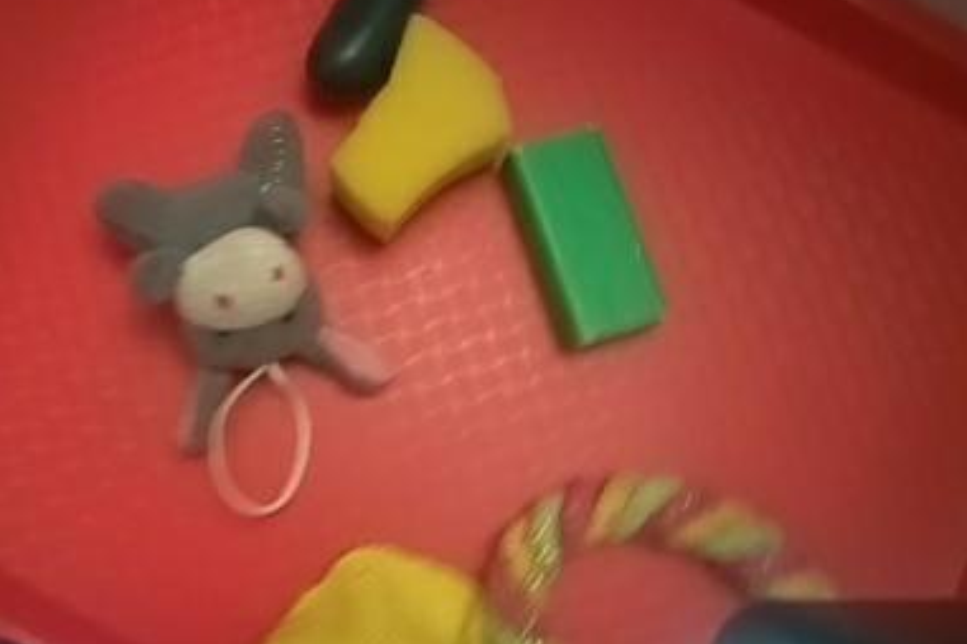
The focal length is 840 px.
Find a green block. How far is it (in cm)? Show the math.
Pixel: (579, 224)
Endpoints: (551, 140), (618, 335)
Apparent size = sqrt((618 - 551)^2 + (335 - 140)^2) = 206 px
Real size: about 6.0 cm
Depth = focal length * real size / apparent size = 840 * 6.0 / 206 = 24.5 cm
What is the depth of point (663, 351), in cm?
25.1
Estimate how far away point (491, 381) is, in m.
0.25
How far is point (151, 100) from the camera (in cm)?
25.6
